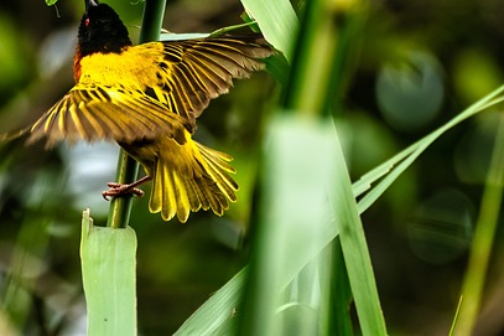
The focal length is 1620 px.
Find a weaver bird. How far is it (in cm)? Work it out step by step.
Location: (152, 108)
Endpoints: (78, 36), (237, 187)
Size in pixels = √((237 − 78)² + (187 − 36)²) = 219 px
Real size ≈ 12.5 cm
Depth = focal length × real size / size in pixels = 1620 × 12.5 / 219 = 92.5 cm
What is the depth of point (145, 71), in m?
0.91
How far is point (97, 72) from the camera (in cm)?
93.1
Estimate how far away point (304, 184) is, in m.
0.53
